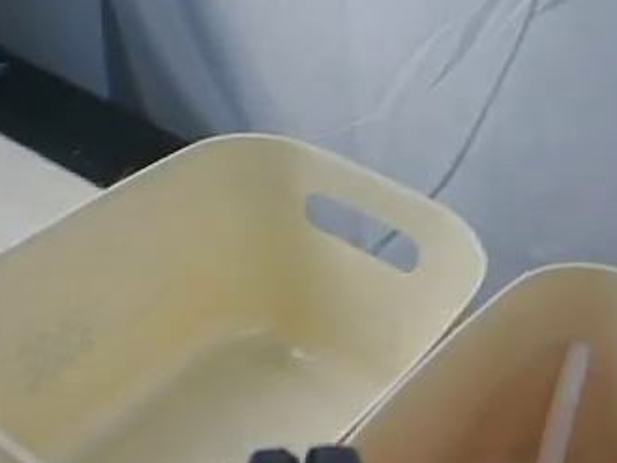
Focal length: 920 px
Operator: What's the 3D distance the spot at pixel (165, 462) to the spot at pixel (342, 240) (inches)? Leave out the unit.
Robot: 6
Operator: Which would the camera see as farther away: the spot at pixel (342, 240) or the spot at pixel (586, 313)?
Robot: spot at pixel (342, 240)
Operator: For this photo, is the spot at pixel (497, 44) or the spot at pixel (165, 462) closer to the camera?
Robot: spot at pixel (165, 462)
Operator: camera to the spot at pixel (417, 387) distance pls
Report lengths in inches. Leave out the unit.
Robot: 15
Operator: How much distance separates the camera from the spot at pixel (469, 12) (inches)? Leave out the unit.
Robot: 24
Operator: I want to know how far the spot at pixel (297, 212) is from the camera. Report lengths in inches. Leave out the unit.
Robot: 21
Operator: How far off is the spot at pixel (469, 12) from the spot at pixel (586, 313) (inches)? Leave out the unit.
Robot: 9
